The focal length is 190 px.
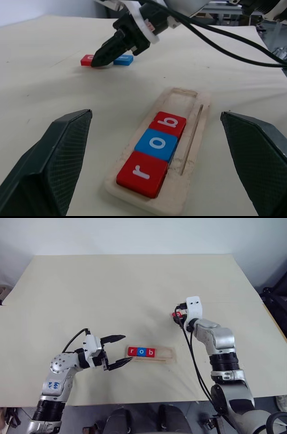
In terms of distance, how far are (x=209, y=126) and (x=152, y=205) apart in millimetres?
129

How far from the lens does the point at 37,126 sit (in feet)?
0.725

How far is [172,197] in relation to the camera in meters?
0.143

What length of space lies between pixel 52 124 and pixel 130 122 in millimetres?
163

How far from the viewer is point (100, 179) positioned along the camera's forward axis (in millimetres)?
168

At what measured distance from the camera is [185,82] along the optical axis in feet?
1.019

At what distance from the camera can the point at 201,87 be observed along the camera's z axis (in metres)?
0.298

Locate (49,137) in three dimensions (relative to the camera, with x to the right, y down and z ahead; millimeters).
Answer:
(-32, 10, 66)

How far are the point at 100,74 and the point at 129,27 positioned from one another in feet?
0.326

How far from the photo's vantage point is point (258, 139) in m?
0.072

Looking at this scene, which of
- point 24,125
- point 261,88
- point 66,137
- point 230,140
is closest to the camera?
point 66,137

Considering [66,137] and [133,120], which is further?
[133,120]

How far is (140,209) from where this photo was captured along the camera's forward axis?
14.6 centimetres

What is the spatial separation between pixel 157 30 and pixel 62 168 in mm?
254

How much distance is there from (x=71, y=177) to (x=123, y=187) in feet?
0.268

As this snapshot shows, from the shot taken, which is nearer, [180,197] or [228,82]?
[180,197]

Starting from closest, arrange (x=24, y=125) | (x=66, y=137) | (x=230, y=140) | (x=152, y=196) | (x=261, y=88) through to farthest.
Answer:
(x=66, y=137), (x=230, y=140), (x=152, y=196), (x=24, y=125), (x=261, y=88)

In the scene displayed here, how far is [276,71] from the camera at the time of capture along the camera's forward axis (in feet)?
1.134

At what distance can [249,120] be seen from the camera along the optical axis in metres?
0.081

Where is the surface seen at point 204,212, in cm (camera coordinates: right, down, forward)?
(4.6, 7.8, 14.3)

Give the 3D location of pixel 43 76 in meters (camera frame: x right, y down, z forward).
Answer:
(-0.172, -0.054, 0.329)

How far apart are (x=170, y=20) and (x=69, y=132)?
0.794 ft

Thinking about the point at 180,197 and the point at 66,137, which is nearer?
the point at 66,137
